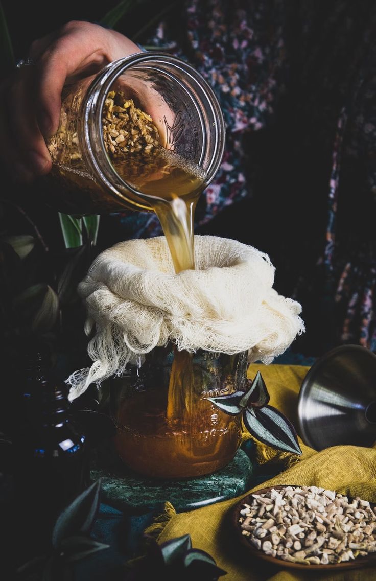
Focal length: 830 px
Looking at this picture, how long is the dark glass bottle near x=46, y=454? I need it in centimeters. Somewhere around 9.9 cm.
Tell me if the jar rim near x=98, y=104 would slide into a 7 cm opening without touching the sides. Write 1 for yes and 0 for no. 0
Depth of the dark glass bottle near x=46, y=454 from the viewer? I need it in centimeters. The camera is 41.6 cm from the dark glass bottle near x=46, y=454.
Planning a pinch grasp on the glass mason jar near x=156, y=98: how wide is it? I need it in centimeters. 9.3 cm, roughly.
